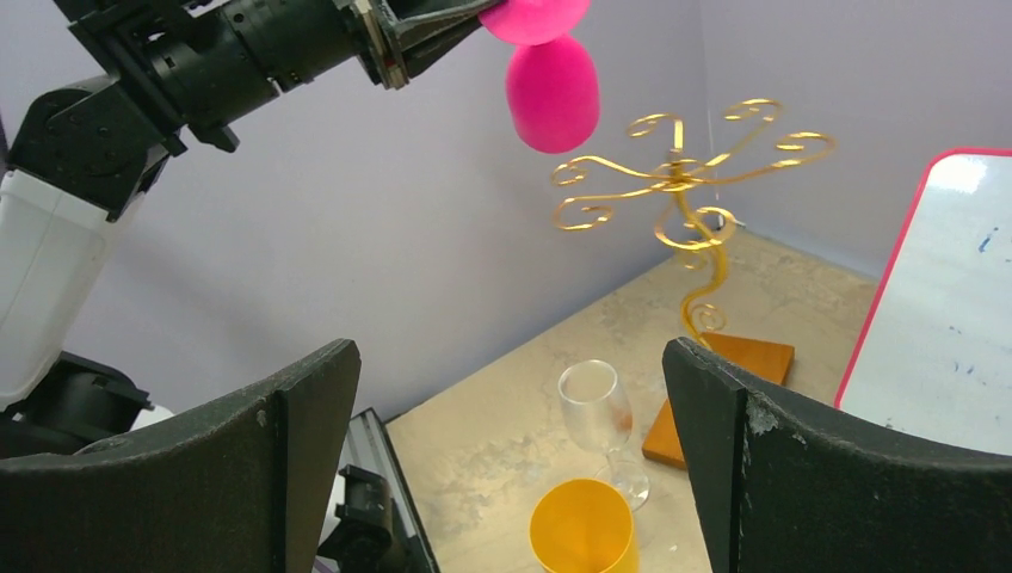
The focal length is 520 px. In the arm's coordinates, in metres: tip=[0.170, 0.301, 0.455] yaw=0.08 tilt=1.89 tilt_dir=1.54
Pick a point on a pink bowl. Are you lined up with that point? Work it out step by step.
Pink bowl: at (553, 96)
Going straight down, the gripper lands: below the picture
Gap right in the picture ≈ 0.033 m
Gap up in the picture ≈ 0.296 m
Picture right, in the arm's axes = (cos(yaw), sin(yaw)) = (cos(0.08), sin(0.08)) = (0.997, 0.080)
Picture up, in the arm's axes = (-sin(yaw), cos(yaw)) = (-0.080, 0.997)
Move = gap right × picture right + gap up × picture up = 0.033 × (0.997, 0.080) + 0.296 × (-0.080, 0.997) = (0.009, 0.298) m
Target = tip + move = (0.170, 0.301) + (0.009, 0.298) = (0.179, 0.599) m
Length of the move = √(0.009² + 0.298²) = 0.298 m
Lined up (within 0.02 m)? 0.298 ≥ 0.02, so no
